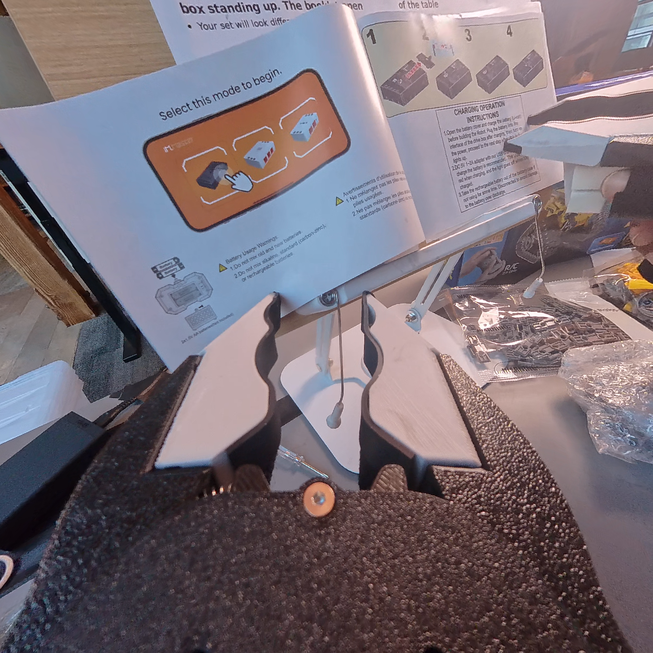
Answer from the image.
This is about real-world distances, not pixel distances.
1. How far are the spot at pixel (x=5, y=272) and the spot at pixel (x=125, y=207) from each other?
~497.9cm
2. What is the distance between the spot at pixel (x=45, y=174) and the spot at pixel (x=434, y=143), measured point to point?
~20.2cm
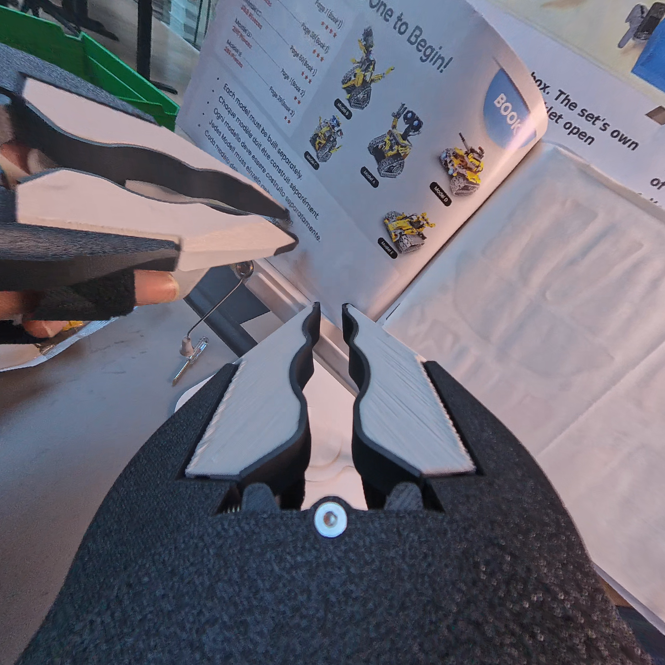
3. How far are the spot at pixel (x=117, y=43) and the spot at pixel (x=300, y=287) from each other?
~418.1cm
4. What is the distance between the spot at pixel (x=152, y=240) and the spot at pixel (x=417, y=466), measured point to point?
~11.0cm
